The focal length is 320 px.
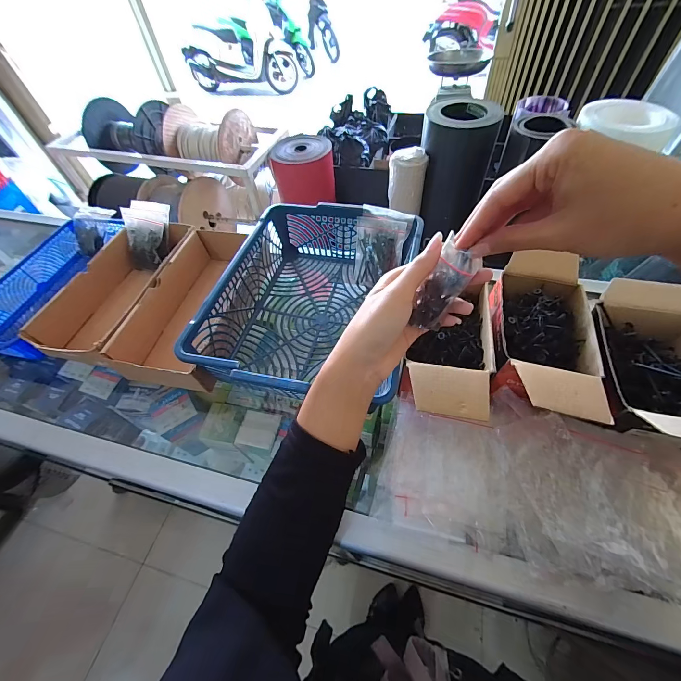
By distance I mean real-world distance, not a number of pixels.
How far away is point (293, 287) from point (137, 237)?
273 millimetres

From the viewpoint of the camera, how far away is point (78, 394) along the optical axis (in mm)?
578

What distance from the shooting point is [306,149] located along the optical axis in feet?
4.185

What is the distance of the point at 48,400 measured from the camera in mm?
598

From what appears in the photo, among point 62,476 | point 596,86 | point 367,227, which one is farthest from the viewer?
point 596,86

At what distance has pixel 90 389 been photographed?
54.8 cm

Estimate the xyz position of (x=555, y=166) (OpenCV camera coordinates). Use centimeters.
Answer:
(11.3, -9.1, 16.7)

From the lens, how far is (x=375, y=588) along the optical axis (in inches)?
44.64

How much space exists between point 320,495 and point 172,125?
159.9 centimetres

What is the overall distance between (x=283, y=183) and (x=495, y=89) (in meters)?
1.356

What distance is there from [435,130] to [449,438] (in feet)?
3.453

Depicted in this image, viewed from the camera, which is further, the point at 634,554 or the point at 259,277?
the point at 259,277

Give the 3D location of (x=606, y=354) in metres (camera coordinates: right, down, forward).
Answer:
(0.240, 0.013, 0.286)

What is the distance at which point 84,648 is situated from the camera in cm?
118.9

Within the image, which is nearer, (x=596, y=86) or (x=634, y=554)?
(x=634, y=554)

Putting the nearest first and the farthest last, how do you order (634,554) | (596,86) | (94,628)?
(634,554) < (94,628) < (596,86)

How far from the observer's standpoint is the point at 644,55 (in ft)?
5.051

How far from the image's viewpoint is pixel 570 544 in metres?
0.251

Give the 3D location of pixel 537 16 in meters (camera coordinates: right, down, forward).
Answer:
(0.941, -1.543, 1.511)

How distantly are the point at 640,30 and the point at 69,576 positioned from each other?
3.489 meters

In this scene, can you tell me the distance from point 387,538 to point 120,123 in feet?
6.599

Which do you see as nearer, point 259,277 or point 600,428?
point 600,428

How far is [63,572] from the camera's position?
130.2 cm
